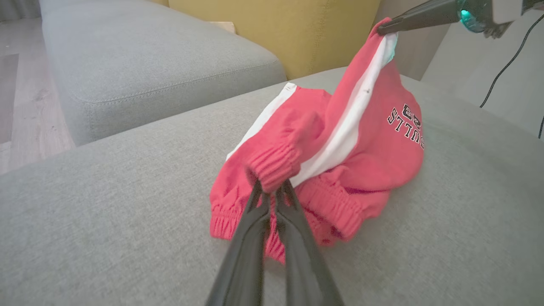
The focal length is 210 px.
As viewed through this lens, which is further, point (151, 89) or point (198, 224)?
point (151, 89)

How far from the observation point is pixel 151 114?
43.0 cm

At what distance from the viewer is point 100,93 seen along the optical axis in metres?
0.389

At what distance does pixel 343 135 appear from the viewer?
13.3 cm

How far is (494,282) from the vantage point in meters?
0.160

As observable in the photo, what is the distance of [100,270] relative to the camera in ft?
0.449

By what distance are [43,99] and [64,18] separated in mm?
470

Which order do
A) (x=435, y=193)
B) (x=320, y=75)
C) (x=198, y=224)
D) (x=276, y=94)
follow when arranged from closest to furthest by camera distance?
(x=198, y=224) < (x=435, y=193) < (x=276, y=94) < (x=320, y=75)

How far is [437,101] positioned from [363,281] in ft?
1.412

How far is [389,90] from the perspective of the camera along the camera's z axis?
0.259 metres

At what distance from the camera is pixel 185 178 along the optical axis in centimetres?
20.1

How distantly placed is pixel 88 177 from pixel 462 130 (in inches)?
20.48

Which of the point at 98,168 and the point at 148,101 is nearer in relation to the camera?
the point at 98,168

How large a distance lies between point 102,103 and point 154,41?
263 millimetres

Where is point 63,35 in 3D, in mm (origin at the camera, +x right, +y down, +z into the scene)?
(-635, -385, 590)

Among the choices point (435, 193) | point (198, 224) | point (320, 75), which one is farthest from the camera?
point (320, 75)

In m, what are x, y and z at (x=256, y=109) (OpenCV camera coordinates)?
(-0.023, -0.081, 0.317)

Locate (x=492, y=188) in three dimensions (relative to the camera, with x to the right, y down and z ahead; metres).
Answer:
(0.269, 0.033, 0.240)

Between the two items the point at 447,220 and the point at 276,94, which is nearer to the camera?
the point at 447,220

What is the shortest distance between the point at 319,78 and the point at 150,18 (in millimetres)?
678

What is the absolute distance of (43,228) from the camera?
15.5 cm

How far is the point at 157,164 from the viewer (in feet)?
0.703

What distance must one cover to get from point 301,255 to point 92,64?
60.2 cm
